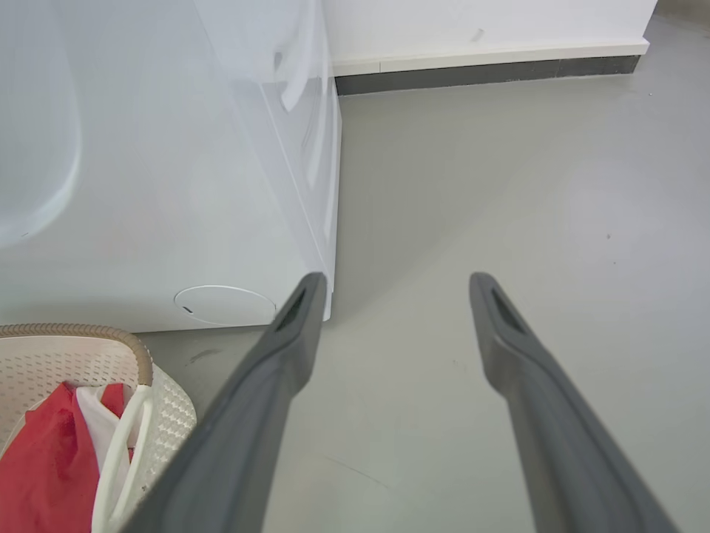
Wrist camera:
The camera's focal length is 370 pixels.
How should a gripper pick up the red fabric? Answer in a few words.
Pinch a loose fold
Depth reading at the dark skirting strip @ <481, 69>? [m] Answer in a sentence.
It's roughly 0.771m from the lens.
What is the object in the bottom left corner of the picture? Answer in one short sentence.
It is a pale basket with fabric inside.
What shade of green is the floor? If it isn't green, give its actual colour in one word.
Grey
Is it the case that pixel <628, 26> lies farther from the camera than the round cover @ <225, 305>? Yes or no?
Yes
